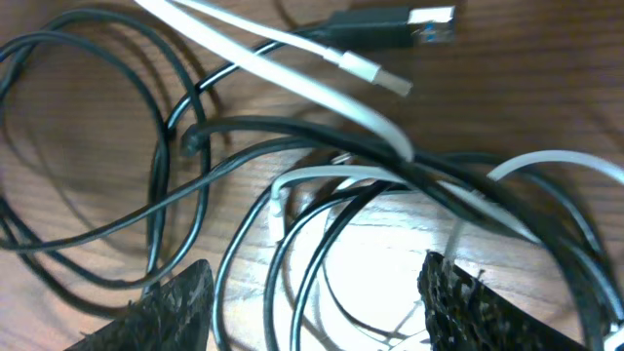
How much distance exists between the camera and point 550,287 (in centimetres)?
11.5

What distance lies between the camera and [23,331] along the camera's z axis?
22.6 centimetres

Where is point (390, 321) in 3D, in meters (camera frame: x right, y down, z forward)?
(0.035, 0.064, 0.137)

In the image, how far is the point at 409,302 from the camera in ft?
0.436

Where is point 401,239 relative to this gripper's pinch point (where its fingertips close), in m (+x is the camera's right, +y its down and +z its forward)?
(0.038, -0.008, 0.034)

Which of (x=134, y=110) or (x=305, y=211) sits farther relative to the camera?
(x=134, y=110)

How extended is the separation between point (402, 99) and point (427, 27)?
2.7 centimetres

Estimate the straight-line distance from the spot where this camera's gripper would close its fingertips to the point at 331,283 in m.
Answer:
0.051

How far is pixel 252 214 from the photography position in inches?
5.67

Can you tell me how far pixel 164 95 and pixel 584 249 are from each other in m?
0.180

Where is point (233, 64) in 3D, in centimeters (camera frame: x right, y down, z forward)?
(-3.2, -4.7, 13.5)

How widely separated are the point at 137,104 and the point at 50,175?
83mm

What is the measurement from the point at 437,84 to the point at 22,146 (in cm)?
23.4

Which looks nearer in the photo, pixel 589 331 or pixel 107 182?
pixel 589 331

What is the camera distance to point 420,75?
0.116 meters

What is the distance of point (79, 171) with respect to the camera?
7.07 inches

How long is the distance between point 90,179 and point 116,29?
84 mm

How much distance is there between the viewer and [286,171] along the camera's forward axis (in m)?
0.139

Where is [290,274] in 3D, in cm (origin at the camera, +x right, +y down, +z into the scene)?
(-0.9, 4.7, 14.9)

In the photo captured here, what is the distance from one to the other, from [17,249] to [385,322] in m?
0.193

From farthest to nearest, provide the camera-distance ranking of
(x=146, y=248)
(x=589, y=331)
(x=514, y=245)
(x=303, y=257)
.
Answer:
(x=146, y=248)
(x=303, y=257)
(x=514, y=245)
(x=589, y=331)

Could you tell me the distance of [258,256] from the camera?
0.500 ft

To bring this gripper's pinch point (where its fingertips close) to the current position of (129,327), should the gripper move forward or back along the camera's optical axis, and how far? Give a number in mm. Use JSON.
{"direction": "back", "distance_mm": 36}

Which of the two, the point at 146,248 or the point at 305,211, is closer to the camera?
the point at 305,211

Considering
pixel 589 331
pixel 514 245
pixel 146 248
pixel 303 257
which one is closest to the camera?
pixel 589 331

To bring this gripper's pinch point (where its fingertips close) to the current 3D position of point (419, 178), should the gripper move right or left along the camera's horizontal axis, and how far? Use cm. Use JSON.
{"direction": "right", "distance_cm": 2.8}

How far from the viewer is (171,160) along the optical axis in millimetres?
158
